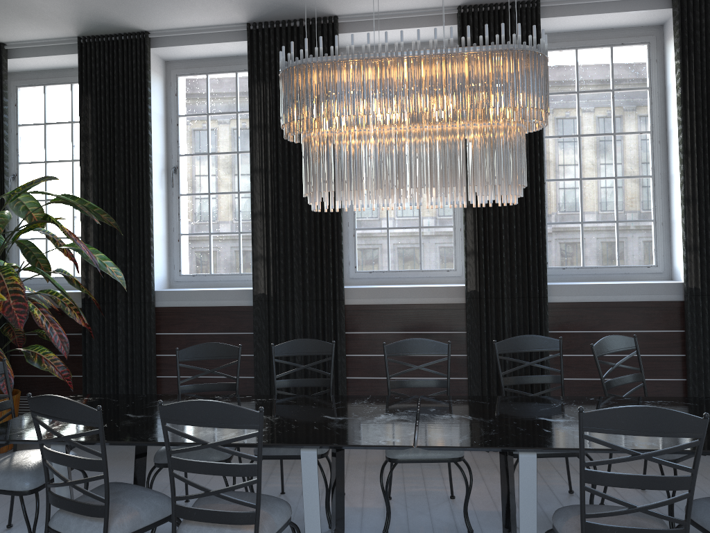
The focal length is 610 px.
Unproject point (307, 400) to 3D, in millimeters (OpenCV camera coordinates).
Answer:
(-254, 846, 3287)

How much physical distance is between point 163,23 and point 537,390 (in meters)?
3.99

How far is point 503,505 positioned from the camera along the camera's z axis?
314 centimetres

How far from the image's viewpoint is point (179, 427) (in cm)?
282

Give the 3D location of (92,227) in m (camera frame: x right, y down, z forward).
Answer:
(-2.13, -0.12, 5.00)

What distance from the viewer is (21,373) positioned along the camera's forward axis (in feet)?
16.9

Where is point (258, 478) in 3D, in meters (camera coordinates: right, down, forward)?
(-0.36, 0.87, 2.26)

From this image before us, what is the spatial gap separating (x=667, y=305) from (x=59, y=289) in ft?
14.4

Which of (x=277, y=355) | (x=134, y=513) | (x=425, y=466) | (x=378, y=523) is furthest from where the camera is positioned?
(x=425, y=466)

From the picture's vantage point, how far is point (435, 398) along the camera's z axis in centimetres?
327

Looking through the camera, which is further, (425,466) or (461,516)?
(425,466)

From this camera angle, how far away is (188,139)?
536cm

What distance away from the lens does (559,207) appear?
490 cm

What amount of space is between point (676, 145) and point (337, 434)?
3.50 metres

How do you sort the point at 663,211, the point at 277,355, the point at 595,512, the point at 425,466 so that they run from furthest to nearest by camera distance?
the point at 663,211
the point at 425,466
the point at 277,355
the point at 595,512

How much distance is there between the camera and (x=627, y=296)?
447 centimetres

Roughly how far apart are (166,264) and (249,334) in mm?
1043

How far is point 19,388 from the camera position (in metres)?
5.16

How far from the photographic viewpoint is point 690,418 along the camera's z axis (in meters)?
1.99

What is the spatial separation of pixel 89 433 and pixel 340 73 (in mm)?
1804

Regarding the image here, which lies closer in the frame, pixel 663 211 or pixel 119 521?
pixel 119 521

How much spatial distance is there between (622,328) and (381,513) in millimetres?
2243

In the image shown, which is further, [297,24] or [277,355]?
[297,24]
